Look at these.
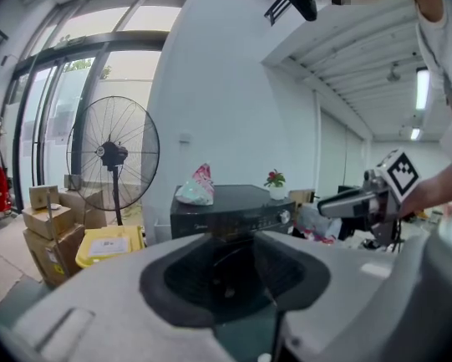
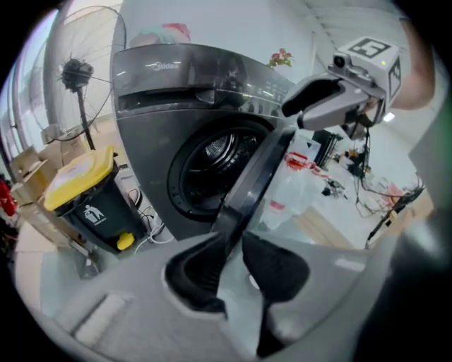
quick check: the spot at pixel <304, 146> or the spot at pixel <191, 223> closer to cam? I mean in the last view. The spot at pixel <191, 223>.
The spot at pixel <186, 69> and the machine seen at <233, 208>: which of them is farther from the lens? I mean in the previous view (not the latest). The spot at pixel <186, 69>.
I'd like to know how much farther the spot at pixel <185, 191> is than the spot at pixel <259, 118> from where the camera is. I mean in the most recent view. 54 millimetres.
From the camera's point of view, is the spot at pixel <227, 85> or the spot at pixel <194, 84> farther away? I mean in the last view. The spot at pixel <227, 85>.
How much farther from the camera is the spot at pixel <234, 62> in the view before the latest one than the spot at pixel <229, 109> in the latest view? 820 millimetres.
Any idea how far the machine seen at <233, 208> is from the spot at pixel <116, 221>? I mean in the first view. 1004 millimetres.
